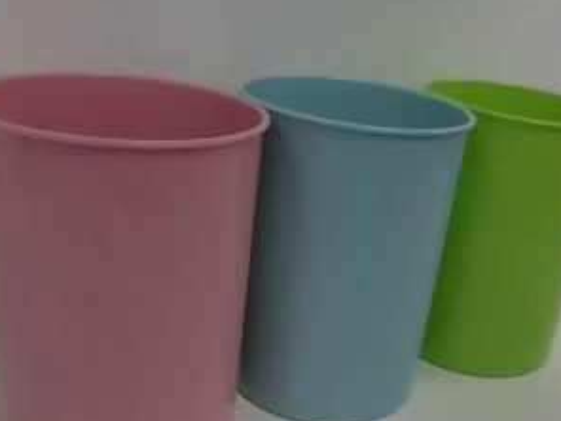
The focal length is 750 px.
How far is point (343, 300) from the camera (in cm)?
50.4
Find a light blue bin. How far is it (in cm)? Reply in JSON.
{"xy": [351, 222], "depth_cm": 47.7}
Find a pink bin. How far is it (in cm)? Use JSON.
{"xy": [116, 251], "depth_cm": 37.8}
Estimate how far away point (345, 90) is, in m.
0.589
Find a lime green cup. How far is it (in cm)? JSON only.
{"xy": [527, 184], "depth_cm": 56.5}
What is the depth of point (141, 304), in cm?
39.7
